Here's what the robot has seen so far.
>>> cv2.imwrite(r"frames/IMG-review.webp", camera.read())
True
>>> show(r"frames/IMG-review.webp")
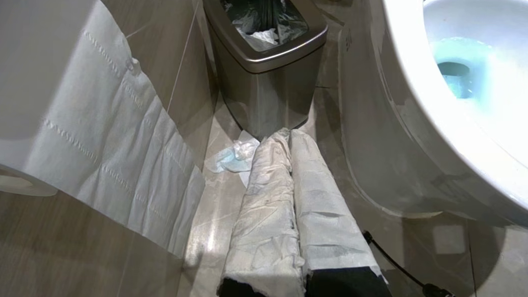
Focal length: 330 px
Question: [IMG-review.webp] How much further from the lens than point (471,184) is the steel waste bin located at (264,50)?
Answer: 8.7 in.

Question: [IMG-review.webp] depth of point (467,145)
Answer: 13.8 in.

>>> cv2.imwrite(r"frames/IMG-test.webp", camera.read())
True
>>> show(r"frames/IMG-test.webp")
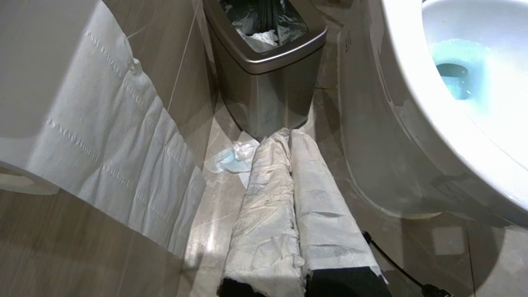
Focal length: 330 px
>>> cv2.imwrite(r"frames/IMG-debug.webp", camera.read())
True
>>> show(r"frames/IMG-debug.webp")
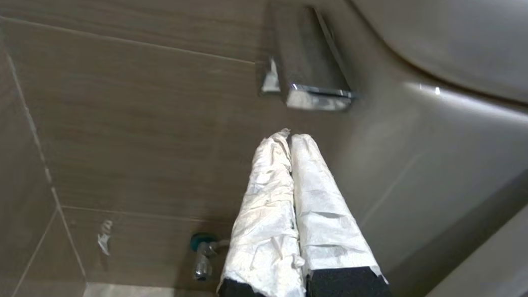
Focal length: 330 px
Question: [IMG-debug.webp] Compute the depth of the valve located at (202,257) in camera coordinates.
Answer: 24.0 in.

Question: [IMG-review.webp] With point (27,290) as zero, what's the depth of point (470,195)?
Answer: 4.0 in.

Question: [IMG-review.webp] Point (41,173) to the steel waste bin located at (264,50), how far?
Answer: 18.7 in.

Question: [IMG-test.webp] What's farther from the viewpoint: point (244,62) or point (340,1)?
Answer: Point (340,1).

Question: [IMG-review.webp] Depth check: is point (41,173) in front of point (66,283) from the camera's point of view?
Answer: Yes.

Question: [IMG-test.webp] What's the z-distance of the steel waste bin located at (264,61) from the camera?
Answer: 22.1 in.

